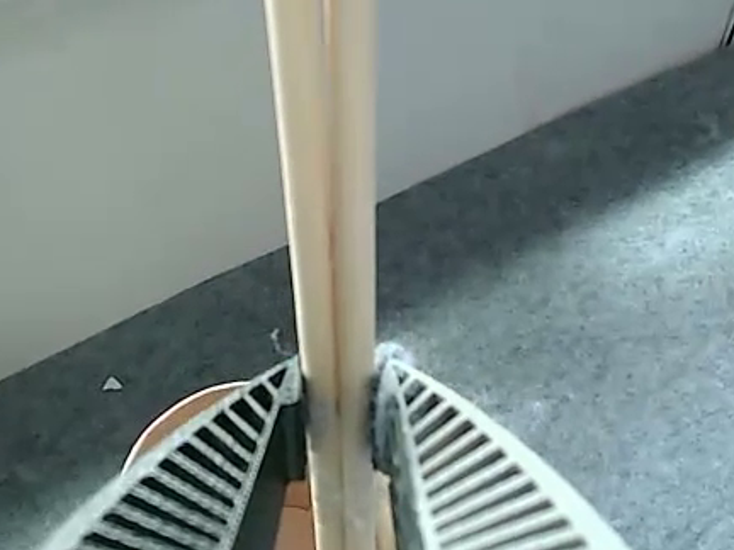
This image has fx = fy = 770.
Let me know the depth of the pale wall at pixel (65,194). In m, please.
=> It's roughly 0.431 meters from the lens.
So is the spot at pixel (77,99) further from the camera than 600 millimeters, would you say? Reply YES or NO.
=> NO.
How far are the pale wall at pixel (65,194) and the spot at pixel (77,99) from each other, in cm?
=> The distance is about 6.0 centimeters.
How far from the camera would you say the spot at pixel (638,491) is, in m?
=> The depth is 0.412 meters.
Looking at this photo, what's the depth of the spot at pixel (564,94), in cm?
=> Maybe 60.8 centimeters.
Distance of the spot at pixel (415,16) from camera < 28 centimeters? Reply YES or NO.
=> NO.
